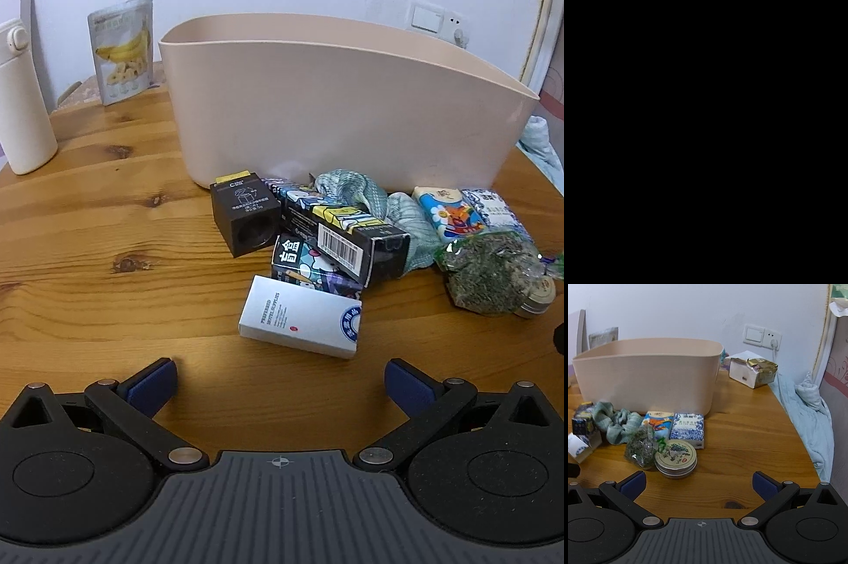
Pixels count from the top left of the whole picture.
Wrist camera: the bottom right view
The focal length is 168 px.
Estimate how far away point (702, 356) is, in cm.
21.4
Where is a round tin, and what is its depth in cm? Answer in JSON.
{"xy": [676, 459], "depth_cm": 19.9}
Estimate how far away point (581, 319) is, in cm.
51.7
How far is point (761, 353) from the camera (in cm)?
66.2
